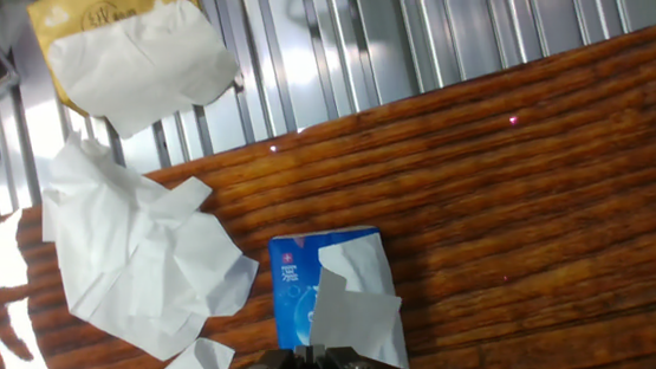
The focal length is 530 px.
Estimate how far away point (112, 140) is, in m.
0.48
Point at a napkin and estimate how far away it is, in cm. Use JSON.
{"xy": [145, 66], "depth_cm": 43.1}
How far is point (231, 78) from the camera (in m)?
0.48
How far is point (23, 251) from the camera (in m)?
0.48
